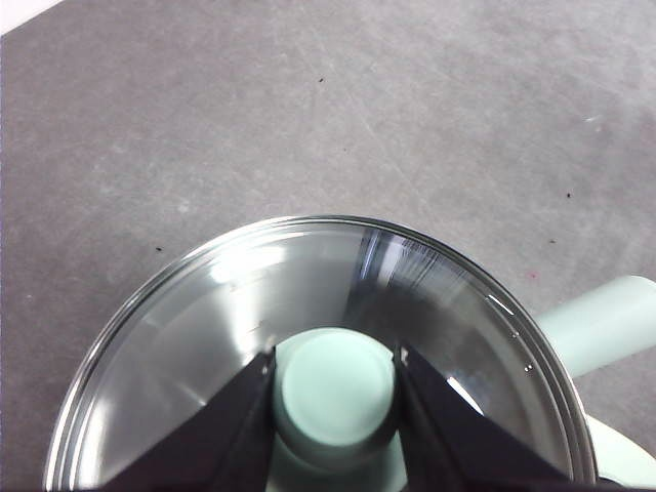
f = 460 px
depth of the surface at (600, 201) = 39 centimetres
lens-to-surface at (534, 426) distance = 15 centimetres
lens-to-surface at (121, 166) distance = 37 centimetres
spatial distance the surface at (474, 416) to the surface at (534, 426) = 8 centimetres
